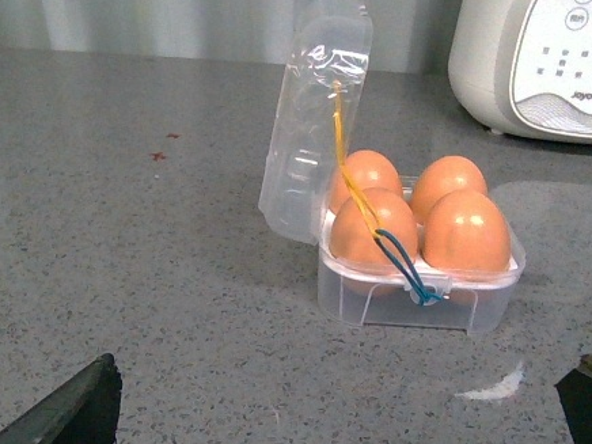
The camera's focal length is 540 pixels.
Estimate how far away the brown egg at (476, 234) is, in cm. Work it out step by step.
Real size: about 3.9 cm
Opposite edges: (424, 234), (508, 234)
Size in the image = 508 - 424 = 84 px
Distance from the camera = focal length * real size / size in the image = 540 * 3.9 / 84 = 25.1 cm
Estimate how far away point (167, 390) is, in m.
0.226
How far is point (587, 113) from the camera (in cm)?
45.8
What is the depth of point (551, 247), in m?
0.346
